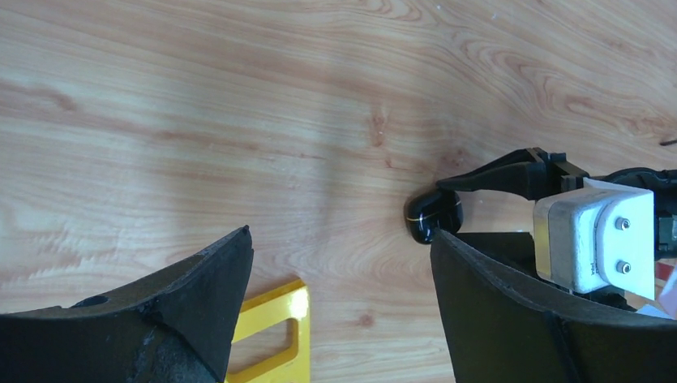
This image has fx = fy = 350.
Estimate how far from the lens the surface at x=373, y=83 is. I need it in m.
0.283 meters, roughly.
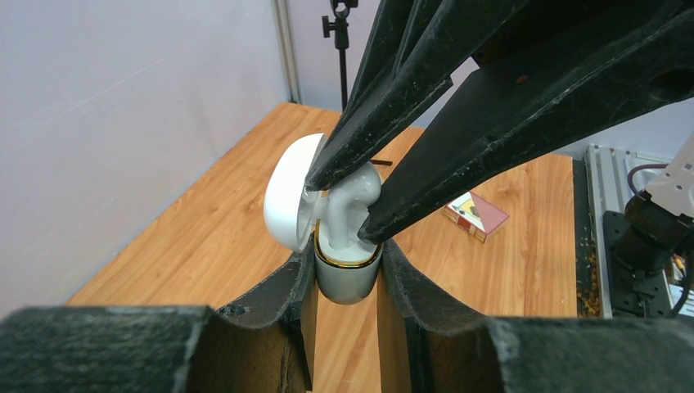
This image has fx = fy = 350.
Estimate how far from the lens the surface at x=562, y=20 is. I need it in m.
0.084 meters, roughly.
